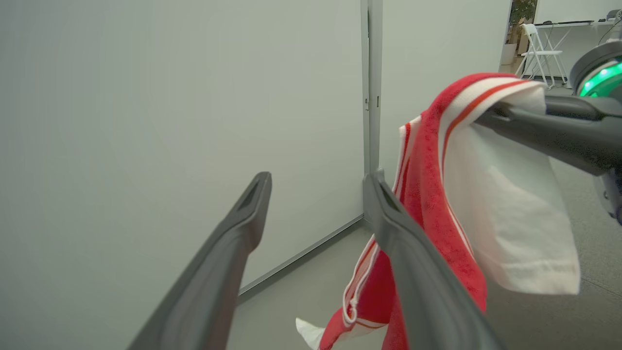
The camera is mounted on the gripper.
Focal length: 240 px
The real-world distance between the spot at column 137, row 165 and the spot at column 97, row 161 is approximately 6 cm.
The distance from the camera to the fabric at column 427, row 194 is 14 cm.
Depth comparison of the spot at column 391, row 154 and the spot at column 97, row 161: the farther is the spot at column 391, row 154.
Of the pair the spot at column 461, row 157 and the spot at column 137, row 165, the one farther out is the spot at column 137, row 165.
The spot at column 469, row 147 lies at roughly 14 cm from the camera.
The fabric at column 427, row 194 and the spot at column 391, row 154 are 82 cm apart.
